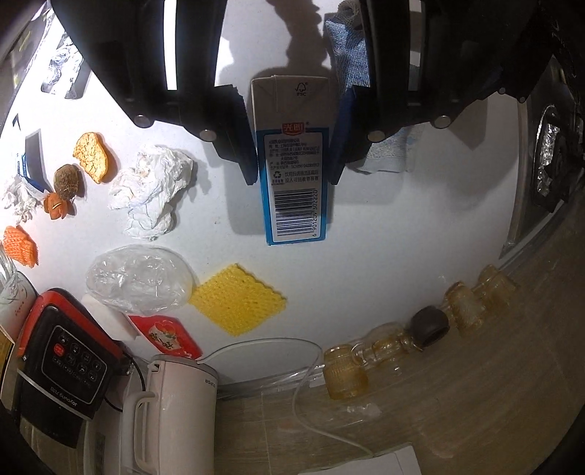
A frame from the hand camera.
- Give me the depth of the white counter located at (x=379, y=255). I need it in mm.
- Looks like 255 millimeters.
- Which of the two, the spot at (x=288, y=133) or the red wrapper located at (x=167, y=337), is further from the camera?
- It's the red wrapper located at (x=167, y=337).
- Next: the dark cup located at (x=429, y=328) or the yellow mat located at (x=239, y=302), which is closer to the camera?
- Pretty sure it's the yellow mat.
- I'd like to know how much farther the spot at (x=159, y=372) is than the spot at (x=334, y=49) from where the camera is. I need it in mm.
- It's 166 millimeters farther away.
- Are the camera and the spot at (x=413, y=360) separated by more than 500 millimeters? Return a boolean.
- false
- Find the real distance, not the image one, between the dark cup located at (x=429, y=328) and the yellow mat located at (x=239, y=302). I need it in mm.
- About 311 millimeters, straight-line.
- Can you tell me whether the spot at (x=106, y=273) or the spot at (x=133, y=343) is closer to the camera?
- Should be the spot at (x=106, y=273).
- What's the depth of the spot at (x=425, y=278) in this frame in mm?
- The spot at (x=425, y=278) sits about 298 millimeters away.
